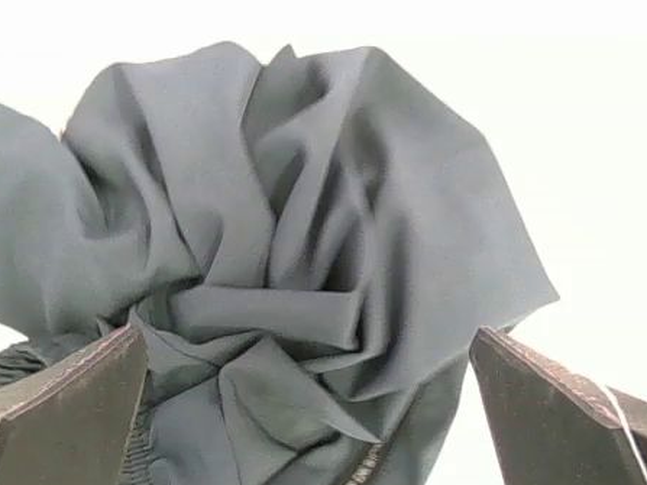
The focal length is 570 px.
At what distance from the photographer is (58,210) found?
0.24 m

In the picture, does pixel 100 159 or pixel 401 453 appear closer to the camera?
pixel 401 453

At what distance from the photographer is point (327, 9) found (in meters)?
0.48

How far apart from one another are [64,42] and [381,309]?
25.1cm

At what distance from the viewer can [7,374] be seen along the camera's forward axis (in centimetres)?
21.2

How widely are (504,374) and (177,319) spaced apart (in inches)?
5.89

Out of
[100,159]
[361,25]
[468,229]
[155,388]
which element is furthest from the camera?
[361,25]

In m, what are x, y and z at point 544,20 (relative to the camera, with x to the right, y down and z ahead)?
(0.208, -0.208, 0.539)

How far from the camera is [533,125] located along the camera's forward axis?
49.9 cm

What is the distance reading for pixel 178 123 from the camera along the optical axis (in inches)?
10.03

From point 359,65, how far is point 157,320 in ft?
0.48

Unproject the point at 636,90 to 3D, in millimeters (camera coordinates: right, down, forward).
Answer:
(299, -145, 545)

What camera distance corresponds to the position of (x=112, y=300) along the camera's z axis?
0.776 ft

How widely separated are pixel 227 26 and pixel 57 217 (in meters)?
0.18

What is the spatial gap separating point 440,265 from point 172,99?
145 millimetres

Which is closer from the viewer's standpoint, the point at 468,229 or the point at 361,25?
the point at 468,229

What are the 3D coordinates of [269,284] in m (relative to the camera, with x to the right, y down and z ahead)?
(-0.022, 0.017, 0.232)

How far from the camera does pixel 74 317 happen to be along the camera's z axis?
23.7cm

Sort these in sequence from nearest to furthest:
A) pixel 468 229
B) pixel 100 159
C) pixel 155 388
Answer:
pixel 155 388 < pixel 468 229 < pixel 100 159

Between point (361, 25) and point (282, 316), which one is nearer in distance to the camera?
point (282, 316)

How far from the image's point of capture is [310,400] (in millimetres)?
225

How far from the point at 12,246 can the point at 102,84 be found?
4.35 inches

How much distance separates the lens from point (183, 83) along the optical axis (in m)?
0.27
